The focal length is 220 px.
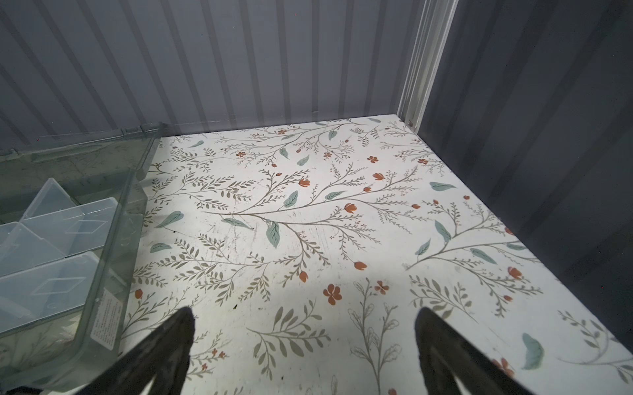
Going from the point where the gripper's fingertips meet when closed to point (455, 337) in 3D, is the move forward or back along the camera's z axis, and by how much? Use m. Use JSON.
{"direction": "back", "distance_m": 0.019}

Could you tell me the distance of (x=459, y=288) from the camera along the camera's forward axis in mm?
202

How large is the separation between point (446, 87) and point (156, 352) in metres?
0.483

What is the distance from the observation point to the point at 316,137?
400mm

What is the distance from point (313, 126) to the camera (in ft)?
1.412

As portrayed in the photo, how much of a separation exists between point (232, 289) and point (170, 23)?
0.387m

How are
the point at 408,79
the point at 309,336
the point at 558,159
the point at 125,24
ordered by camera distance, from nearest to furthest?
the point at 309,336
the point at 558,159
the point at 125,24
the point at 408,79

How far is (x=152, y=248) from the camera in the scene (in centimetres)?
24.3

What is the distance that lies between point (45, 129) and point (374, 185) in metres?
0.610

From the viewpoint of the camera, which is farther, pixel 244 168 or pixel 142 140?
pixel 142 140

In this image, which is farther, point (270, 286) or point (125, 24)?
point (125, 24)

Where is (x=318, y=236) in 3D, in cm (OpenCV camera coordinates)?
(1.5, 4.6, 24.8)

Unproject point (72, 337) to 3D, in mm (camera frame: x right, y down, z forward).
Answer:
(-190, 112, 181)

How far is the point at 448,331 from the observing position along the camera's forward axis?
7.9 centimetres

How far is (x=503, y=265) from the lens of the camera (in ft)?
0.708

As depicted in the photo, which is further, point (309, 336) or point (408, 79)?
point (408, 79)

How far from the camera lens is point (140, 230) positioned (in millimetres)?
255

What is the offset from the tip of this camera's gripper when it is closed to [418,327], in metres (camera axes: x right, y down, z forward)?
(0.050, 0.004, 0.001)

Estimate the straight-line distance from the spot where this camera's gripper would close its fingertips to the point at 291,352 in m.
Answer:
0.103

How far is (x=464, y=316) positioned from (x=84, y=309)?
11.45 inches

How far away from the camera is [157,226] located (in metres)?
0.264

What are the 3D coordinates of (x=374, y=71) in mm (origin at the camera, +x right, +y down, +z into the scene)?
(134, -219, 430)

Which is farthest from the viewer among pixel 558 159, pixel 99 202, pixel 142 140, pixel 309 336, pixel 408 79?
pixel 408 79

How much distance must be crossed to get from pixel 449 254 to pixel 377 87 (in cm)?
34.2

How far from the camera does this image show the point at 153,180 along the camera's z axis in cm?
32.8

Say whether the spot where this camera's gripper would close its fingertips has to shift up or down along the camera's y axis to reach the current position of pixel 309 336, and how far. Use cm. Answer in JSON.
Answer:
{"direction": "down", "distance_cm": 5.9}

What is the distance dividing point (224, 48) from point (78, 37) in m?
0.217
